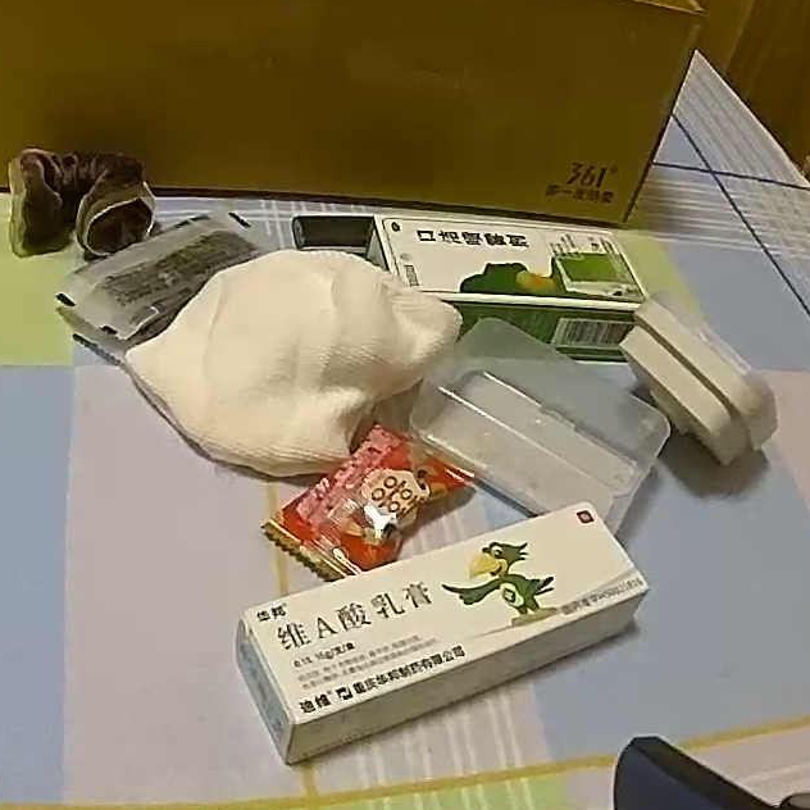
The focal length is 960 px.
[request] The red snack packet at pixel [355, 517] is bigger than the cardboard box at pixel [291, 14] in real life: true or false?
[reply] False
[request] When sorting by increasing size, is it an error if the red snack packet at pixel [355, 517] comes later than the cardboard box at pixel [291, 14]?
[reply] Yes
